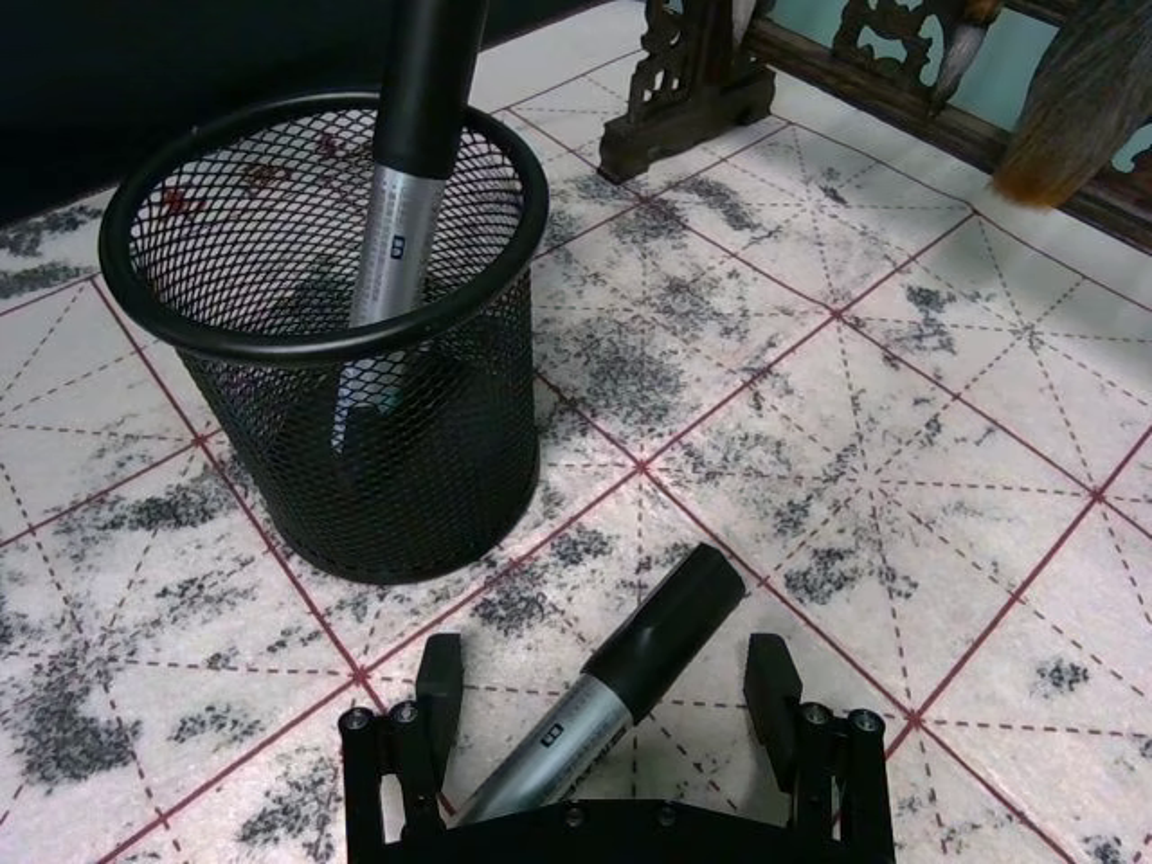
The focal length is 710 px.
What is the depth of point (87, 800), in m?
0.16
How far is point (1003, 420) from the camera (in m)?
0.23
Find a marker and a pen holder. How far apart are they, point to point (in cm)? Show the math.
Marker: at (630, 674), depth: about 16.7 cm
Pen holder: at (366, 495), depth: about 16.3 cm
Difference in the image plane: about 7.4 cm
Depth difference = 16.7 - 16.3 = 0.4 cm
Total distance = sqrt(difference in the image plane^2 + depth difference^2) = sqrt(7.4^2 + 0.4^2) = 7.4 cm
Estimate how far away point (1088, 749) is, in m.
0.17
